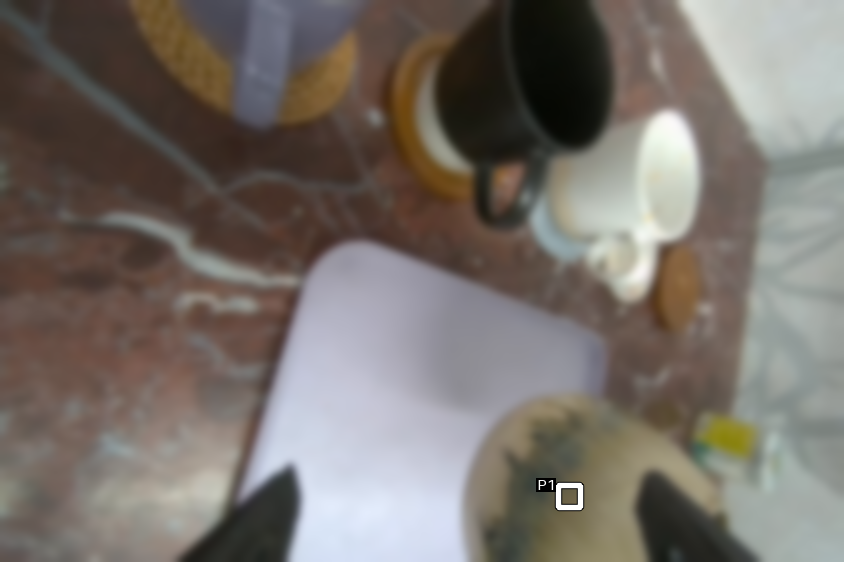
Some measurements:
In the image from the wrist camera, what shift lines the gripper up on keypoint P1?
Right by 3.7 centimeters / down by 3.2 centimeters
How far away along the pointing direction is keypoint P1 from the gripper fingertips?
2.2 centimeters
